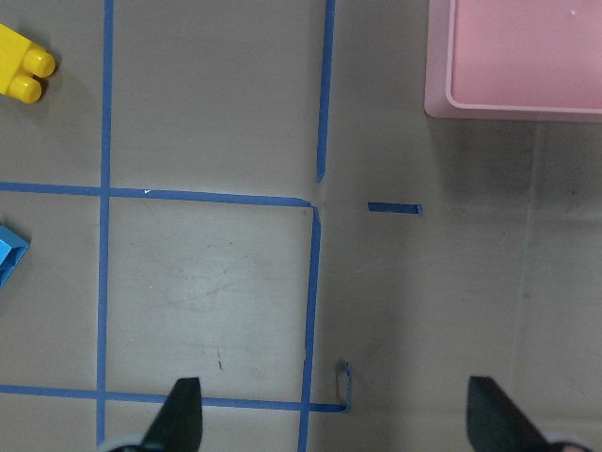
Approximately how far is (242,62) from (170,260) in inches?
9.25

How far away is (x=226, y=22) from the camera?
0.47 meters

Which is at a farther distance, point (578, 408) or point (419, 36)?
point (578, 408)

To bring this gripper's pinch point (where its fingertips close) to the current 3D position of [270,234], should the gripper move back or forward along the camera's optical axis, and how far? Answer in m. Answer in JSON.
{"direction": "forward", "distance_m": 0.335}

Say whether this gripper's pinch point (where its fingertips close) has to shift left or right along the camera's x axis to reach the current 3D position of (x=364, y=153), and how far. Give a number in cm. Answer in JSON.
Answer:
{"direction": "right", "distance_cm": 5.6}

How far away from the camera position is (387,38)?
18.73 inches

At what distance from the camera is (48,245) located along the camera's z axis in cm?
49.8

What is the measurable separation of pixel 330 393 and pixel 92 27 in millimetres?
491

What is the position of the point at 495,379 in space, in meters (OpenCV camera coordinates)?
(0.224, 0.177, 0.510)

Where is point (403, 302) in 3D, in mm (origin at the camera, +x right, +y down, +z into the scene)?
(116, 86, 502)

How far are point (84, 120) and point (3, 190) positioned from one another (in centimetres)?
12.4

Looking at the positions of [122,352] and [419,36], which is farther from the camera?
[122,352]

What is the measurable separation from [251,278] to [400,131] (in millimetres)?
235

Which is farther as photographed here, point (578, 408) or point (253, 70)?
point (578, 408)

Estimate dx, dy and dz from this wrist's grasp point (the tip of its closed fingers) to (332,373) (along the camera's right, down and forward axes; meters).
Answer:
(0.022, 0.112, 0.350)

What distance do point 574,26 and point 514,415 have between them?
499 millimetres

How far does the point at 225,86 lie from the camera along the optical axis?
1.579 ft

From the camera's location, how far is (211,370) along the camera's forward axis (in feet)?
1.67

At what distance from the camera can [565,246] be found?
49.6cm

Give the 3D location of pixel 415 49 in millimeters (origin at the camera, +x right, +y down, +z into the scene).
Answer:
(122, -195, 476)

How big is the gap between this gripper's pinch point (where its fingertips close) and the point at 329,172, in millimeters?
351

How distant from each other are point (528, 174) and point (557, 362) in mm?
221

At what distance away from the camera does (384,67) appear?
1.571ft

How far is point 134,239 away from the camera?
19.55 inches

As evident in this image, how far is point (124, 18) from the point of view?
1.560ft
